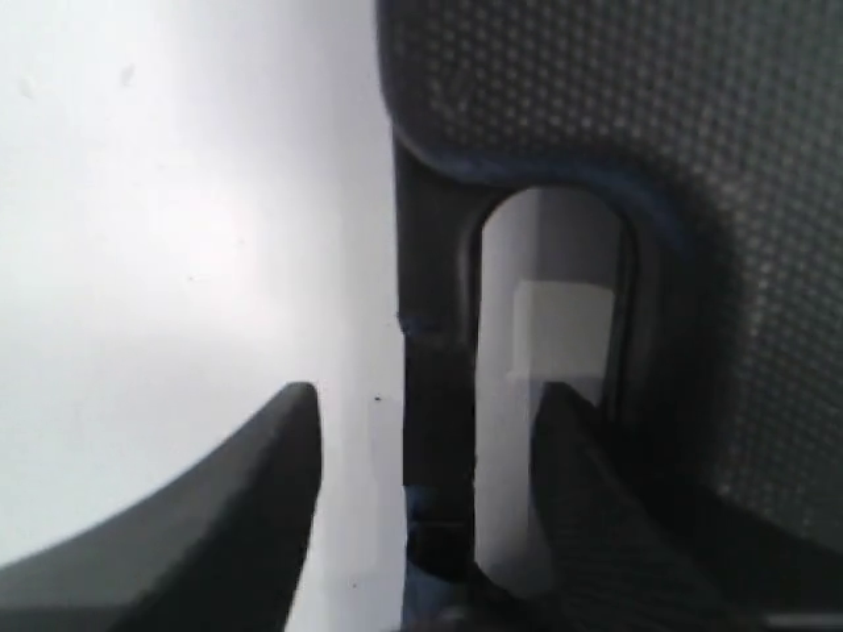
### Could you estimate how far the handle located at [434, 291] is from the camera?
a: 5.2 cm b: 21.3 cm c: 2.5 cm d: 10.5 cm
d

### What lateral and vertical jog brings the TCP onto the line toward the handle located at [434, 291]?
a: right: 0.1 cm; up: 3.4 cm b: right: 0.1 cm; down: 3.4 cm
a

